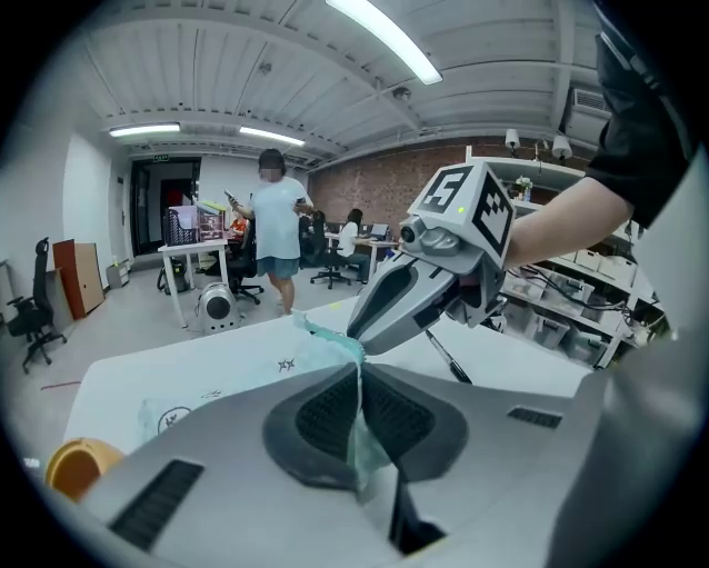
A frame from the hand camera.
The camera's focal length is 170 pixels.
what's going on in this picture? a gripper holds a piece of thin teal material over a white table while another gripper, with a person's arm behind it, reaches in, and people stand and sit in the office behind.
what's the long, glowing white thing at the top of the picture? it's a ceiling light.
Tell which is farther away: the point at column 349, row 259 or the black pen at column 449, row 358. point at column 349, row 259
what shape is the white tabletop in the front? it looks like a rectangle with rounded corners, bent a bit by the lens.
